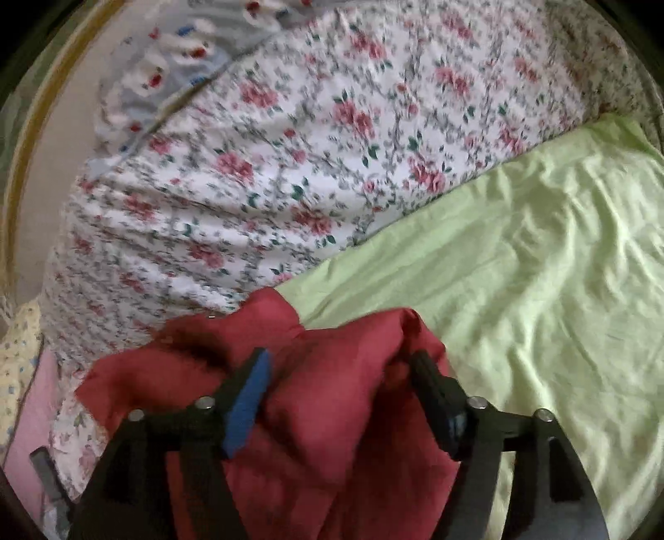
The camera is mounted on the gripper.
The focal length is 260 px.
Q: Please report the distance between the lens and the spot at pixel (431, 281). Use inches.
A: 9.0 inches, roughly.
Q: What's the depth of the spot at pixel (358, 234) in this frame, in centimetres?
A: Around 31.1 centimetres.
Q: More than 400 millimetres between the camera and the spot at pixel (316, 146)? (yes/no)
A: no
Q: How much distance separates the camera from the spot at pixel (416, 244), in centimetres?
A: It's roughly 26.8 centimetres from the lens.
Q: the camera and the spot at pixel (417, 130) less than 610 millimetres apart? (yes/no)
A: yes
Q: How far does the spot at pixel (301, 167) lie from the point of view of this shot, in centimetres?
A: The spot at pixel (301, 167) sits about 26.4 centimetres away.
